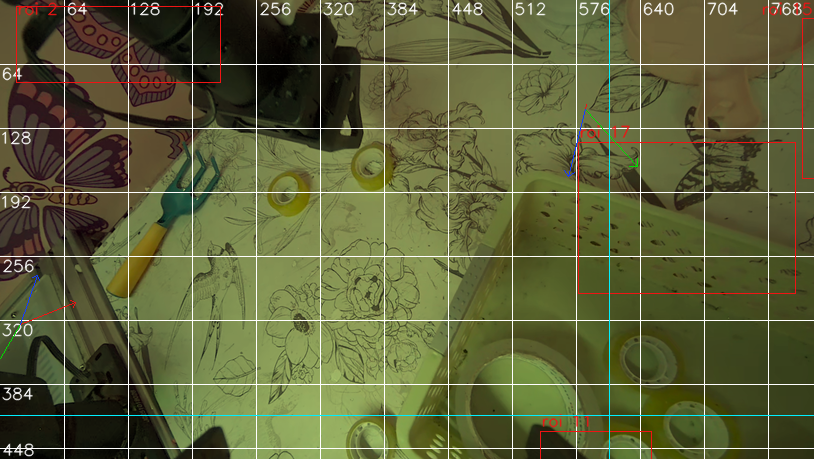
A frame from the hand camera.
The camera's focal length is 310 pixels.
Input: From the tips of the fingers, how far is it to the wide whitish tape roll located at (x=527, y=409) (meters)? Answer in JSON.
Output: {"answer_m": 0.217}
